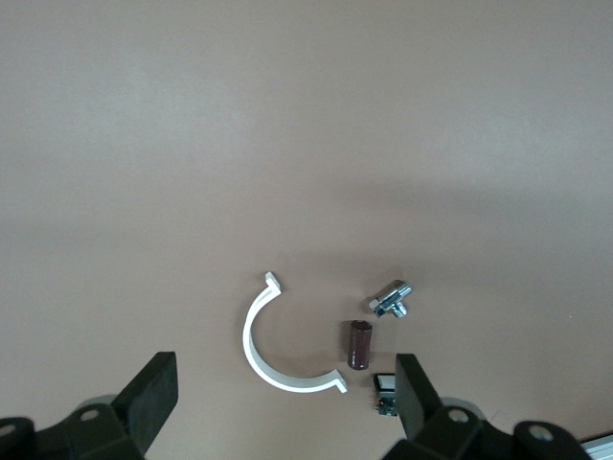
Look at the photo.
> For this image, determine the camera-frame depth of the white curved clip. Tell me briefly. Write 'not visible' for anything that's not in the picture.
About 505 mm from the camera.
